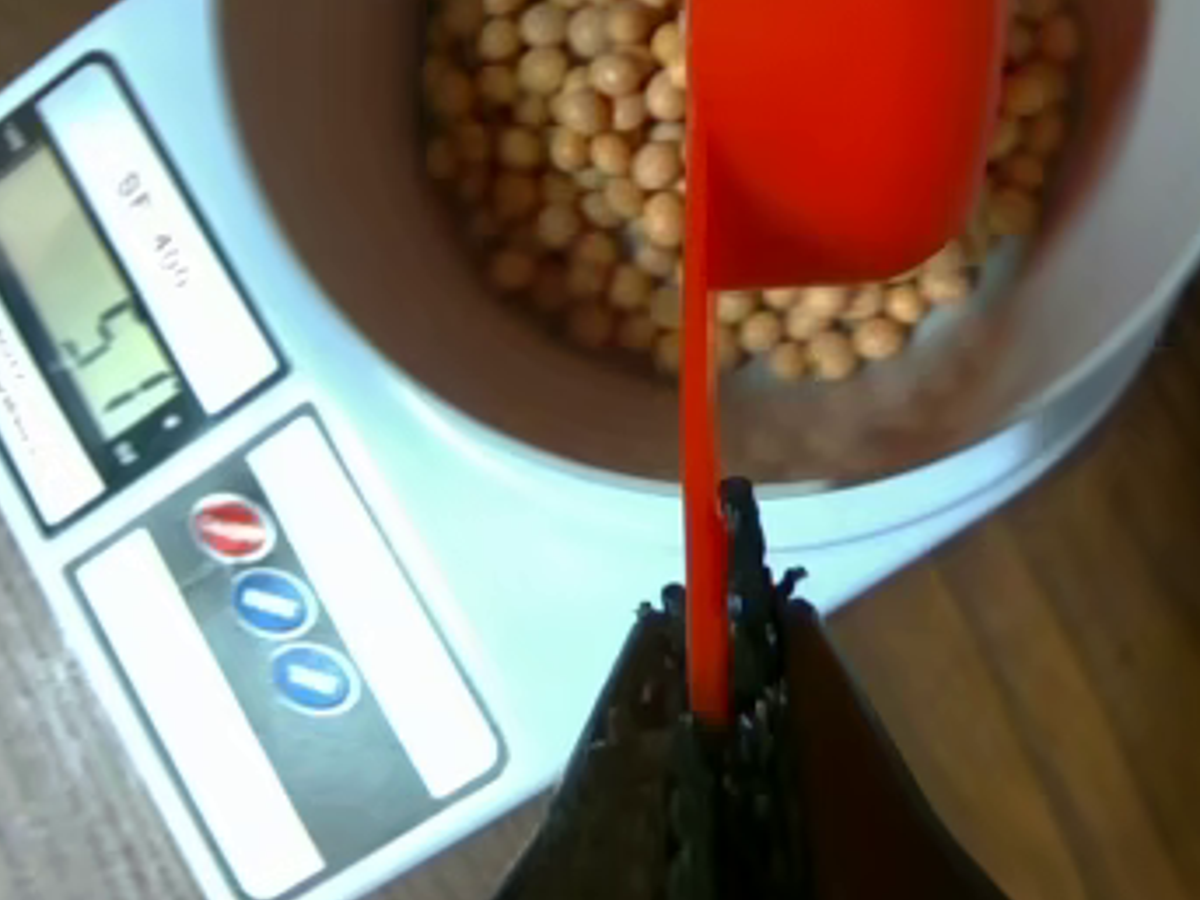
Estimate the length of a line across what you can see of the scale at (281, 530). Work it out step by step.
True size ≈ 15.1 cm
Edge pixels: (25, 74), (512, 806)
Size in the image = √((512 − 25)² + (806 − 74)²) = 879 px
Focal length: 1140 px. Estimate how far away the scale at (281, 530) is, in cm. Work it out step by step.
Distance from the camera = focal length × true size ÷ size in the image = 1140 × 15.1 ÷ 879 = 19.6 cm
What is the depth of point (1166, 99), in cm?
13.5
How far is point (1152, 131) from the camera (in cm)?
13.7
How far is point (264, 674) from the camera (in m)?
0.188
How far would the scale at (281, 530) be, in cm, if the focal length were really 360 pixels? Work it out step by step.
Distance from the camera = focal length × true size ÷ size in the image = 360 × 15.1 ÷ 879 = 6.2 cm
